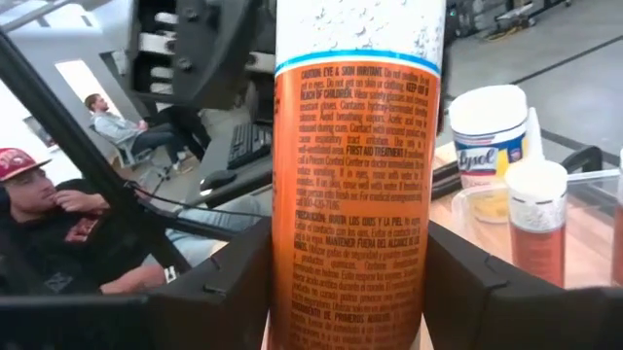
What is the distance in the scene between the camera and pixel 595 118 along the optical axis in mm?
1950

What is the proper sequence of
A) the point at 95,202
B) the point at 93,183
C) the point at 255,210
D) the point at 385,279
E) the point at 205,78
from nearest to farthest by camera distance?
the point at 385,279
the point at 205,78
the point at 93,183
the point at 255,210
the point at 95,202

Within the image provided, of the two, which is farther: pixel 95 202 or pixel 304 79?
pixel 95 202

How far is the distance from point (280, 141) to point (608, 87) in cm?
297.4

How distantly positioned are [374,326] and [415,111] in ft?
0.176

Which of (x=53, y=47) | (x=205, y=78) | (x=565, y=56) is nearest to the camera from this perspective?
(x=205, y=78)

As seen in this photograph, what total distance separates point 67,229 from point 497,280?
1.404 meters

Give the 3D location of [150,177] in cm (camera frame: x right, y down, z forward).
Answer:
(-197.6, 1.4, 391.1)

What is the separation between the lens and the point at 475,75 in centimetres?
319.9

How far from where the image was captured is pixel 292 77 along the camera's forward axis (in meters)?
0.081

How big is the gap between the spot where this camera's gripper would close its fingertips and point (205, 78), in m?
0.095

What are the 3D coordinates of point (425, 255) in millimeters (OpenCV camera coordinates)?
(32, 21, 85)

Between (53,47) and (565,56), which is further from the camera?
(53,47)

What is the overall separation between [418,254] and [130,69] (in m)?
0.154

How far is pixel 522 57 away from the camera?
10.112 ft

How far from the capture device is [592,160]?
1.798 ft

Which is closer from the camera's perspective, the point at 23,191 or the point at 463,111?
the point at 463,111

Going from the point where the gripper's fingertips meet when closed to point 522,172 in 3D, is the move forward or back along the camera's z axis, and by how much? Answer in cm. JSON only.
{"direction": "forward", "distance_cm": 19.5}

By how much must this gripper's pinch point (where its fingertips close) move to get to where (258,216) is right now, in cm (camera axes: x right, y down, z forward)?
(-14.3, 8.7, 72.1)

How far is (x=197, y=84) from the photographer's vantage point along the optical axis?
0.500 feet

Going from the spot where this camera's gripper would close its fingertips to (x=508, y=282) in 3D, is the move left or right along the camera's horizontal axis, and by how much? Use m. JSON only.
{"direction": "right", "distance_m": 0.029}

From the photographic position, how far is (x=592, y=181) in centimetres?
36.4

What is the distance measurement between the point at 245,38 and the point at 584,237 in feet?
1.869

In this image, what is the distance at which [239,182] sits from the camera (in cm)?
96.7

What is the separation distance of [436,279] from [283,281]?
0.040 m

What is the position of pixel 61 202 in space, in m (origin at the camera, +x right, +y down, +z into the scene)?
(-0.928, 0.099, 1.172)

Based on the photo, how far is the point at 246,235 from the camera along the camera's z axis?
8.7cm
